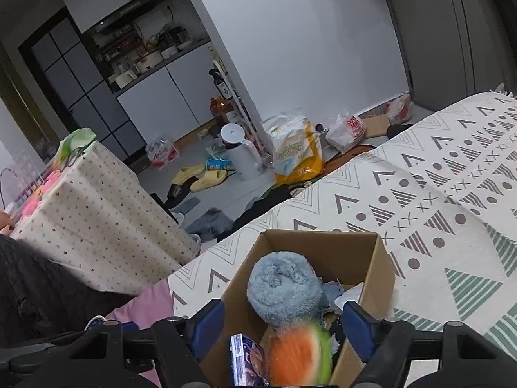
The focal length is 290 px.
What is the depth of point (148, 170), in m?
2.35
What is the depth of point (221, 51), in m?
1.15
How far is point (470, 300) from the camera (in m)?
0.28
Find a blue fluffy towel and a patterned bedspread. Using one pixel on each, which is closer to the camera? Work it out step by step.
Blue fluffy towel: at (286, 294), depth ≈ 29.4 cm
Patterned bedspread: at (475, 200), depth ≈ 36.7 cm
Compare the depths: 29.4 < 36.7
Closer to the camera: blue fluffy towel
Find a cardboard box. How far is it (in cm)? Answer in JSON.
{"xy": [349, 258], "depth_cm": 32.6}
